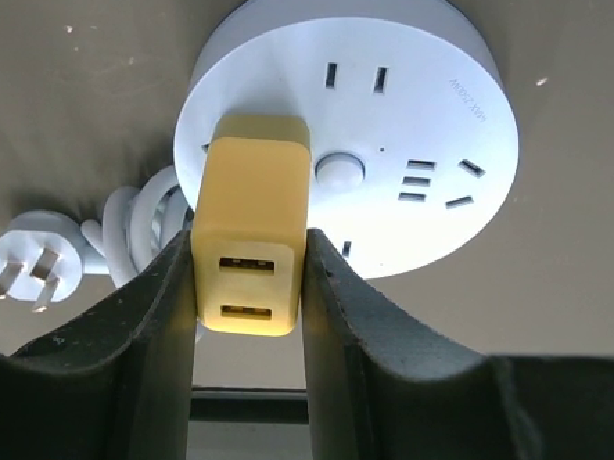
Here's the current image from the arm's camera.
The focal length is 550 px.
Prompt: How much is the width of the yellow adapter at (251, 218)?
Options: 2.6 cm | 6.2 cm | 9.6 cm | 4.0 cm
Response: 2.6 cm

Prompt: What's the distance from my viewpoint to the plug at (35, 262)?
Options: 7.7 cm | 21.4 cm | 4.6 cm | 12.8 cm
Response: 21.4 cm

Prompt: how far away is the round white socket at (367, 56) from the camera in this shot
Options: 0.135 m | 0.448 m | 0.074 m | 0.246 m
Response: 0.135 m

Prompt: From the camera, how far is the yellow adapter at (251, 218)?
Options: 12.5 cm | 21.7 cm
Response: 12.5 cm

